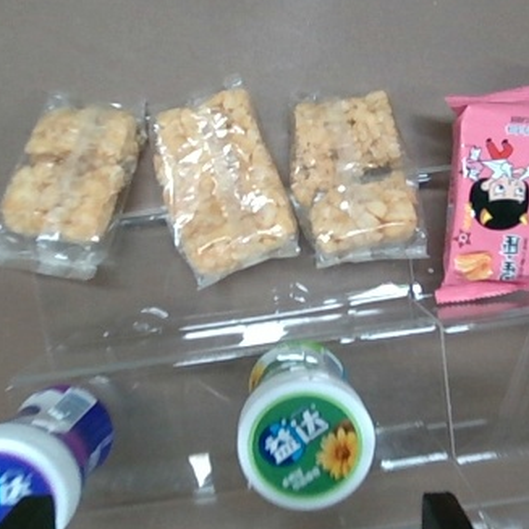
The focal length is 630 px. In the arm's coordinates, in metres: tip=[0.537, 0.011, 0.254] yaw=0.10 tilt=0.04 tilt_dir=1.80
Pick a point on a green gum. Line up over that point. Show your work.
Green gum: at (308, 437)
Going straight down, the gripper lands at: (261, 397)
Gap right in the image ~ 0.019 m
Gap up in the image ~ -0.016 m
Image right, in the arm's axes = (cos(yaw), sin(yaw)) = (cos(0.10), sin(0.10)) = (0.995, 0.100)
Image up, in the arm's axes = (-sin(yaw), cos(yaw)) = (-0.100, 0.995)
Move = gap right * image right + gap up * image up = 0.019 * (0.995, 0.100) + (-0.016) * (-0.100, 0.995) = (0.021, -0.014) m
Target = tip + move = (0.537, 0.011) + (0.021, -0.014) = (0.558, -0.003) m
Length of the move = sqrt(0.021**2 + (-0.014)**2) = 0.025 m
Lined up to begin with (within 0.02 m)? 0.025 >= 0.02, so no
